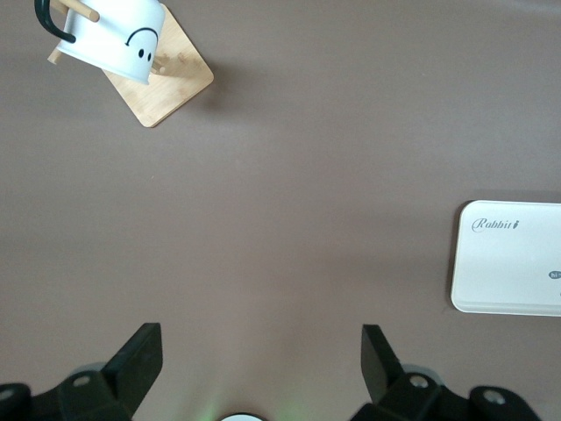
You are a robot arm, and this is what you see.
- where's the cup from the tool tip, lateral vertical and depth
- 15.3 cm to the left, 21.7 cm up, 19.1 cm forward.
